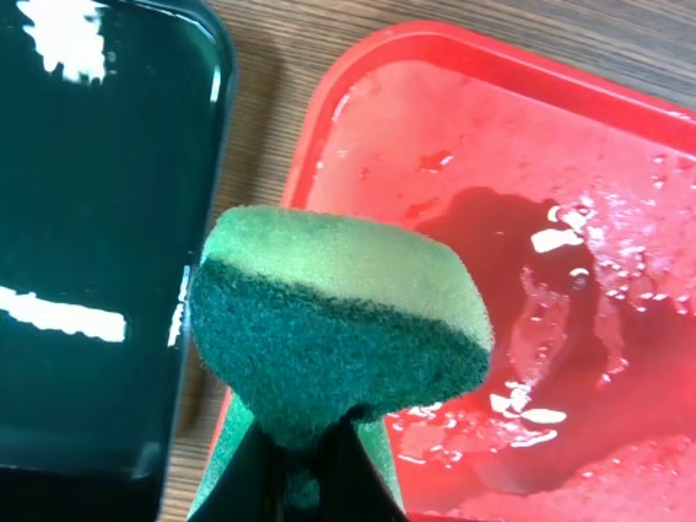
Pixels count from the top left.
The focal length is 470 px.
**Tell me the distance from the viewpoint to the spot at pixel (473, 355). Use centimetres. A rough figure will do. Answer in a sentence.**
In camera coordinates, the spot at pixel (473, 355) has a depth of 8 cm.

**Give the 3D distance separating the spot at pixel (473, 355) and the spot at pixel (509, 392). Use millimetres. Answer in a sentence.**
The vector from the spot at pixel (473, 355) to the spot at pixel (509, 392) has a length of 240 mm.

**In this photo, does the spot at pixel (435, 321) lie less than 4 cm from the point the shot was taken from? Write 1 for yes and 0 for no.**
0

